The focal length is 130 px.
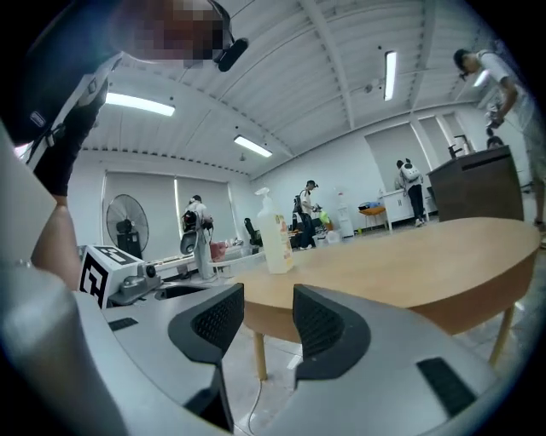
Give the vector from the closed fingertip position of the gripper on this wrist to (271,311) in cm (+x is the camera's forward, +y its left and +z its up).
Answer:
(12.3, -1.1, -12.8)

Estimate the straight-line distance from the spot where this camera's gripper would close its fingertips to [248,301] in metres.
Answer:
0.21

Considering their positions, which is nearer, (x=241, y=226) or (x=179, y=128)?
(x=179, y=128)

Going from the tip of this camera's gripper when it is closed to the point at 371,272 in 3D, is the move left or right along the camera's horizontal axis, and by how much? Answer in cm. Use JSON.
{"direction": "right", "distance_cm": 24.4}

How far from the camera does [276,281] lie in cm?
35.2

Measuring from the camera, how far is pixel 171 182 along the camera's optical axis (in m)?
2.77

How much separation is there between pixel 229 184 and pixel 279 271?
13.671 ft

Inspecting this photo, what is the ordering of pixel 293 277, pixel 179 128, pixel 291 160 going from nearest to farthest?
pixel 293 277 < pixel 179 128 < pixel 291 160

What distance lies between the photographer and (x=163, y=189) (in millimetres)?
2583

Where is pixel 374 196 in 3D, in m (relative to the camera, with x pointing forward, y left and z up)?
(2.688, -2.627, 0.649)

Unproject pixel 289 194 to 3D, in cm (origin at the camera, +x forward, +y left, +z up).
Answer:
(401.7, -63.4, 87.5)

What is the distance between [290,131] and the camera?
2.80m

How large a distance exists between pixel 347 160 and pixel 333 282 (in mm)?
3800

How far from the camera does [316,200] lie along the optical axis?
3570mm

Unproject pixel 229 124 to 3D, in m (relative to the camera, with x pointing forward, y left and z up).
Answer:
(2.192, 0.829, 1.989)

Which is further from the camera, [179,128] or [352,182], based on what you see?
[352,182]

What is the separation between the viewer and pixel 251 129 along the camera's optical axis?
231.5cm

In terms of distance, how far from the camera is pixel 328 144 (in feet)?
10.46

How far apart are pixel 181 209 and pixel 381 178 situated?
5.13 m

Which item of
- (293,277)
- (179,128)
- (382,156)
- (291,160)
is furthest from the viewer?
(291,160)

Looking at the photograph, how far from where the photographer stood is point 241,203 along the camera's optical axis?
4.38m

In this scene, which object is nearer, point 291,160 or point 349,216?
point 349,216

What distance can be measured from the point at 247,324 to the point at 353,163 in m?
3.93

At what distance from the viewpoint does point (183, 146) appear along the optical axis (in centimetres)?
238.0

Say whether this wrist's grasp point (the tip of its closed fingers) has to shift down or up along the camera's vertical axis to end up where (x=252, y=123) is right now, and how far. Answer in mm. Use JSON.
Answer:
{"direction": "up", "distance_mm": 2060}

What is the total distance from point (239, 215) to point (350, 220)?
10.781 feet

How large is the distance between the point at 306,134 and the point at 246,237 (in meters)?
3.58
